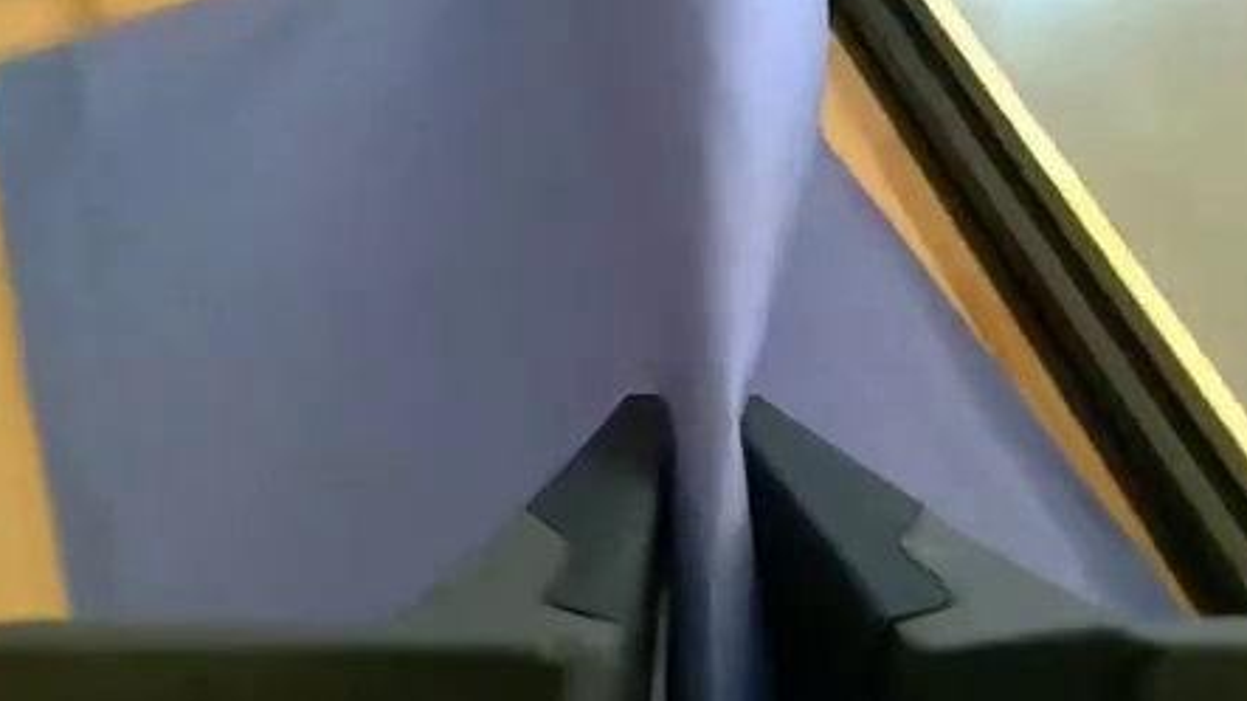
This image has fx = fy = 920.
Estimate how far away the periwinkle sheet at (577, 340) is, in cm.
23.7
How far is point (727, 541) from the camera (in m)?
0.083
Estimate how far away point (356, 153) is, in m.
0.270
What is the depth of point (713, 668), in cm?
7.9
